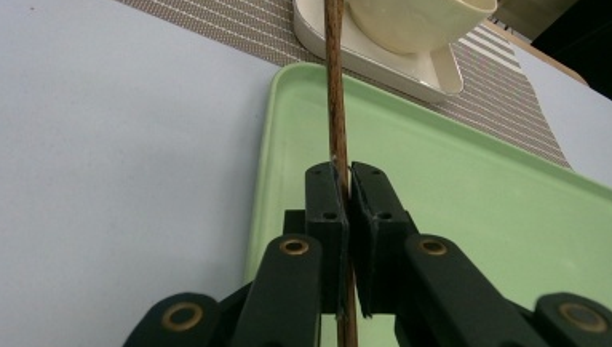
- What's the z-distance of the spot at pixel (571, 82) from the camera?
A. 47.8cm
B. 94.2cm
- A. 47.8cm
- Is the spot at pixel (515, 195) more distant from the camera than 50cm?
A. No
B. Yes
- A. No
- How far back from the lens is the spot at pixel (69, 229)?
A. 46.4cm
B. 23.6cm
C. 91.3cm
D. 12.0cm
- D. 12.0cm
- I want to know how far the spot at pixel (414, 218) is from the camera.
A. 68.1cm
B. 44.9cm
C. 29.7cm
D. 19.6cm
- D. 19.6cm
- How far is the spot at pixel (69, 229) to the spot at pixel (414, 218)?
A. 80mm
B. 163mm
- B. 163mm
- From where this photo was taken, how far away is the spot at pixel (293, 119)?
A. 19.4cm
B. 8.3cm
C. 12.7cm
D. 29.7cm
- A. 19.4cm
